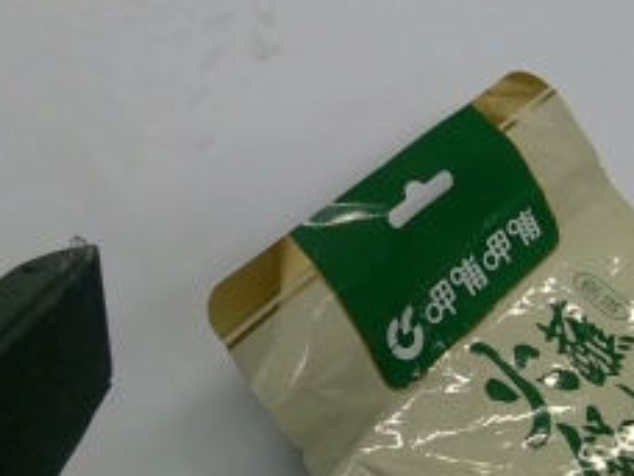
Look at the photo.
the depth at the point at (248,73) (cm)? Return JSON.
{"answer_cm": 23.4}

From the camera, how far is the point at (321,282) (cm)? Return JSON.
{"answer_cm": 14.3}

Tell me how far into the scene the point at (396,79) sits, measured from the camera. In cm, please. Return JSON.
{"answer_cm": 23.2}

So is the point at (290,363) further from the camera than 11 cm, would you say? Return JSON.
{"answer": true}

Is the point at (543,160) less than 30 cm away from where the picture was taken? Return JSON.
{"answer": true}

